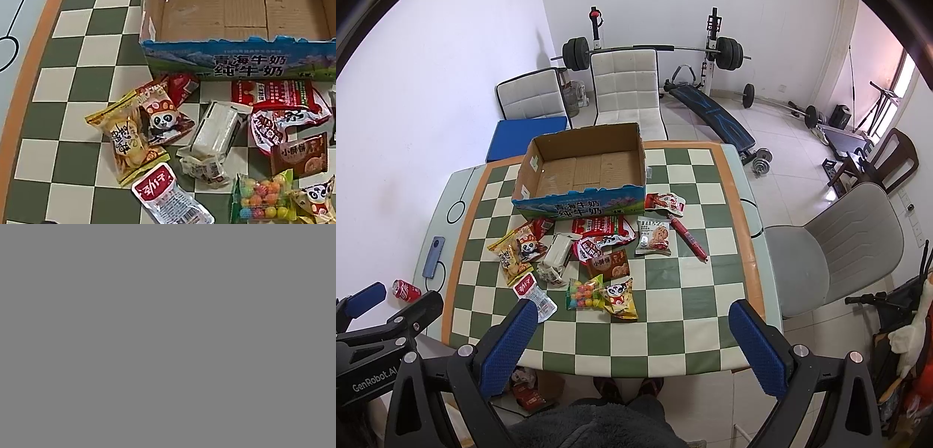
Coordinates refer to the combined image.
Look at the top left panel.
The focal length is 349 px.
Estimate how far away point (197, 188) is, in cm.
52.7
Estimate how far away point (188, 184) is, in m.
0.529
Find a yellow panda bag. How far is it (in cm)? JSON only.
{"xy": [315, 203], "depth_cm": 46.3}
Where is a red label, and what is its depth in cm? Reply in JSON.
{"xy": [155, 183], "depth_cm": 52.6}
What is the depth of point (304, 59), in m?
0.537
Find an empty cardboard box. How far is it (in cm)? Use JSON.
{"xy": [245, 5], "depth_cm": 67.0}
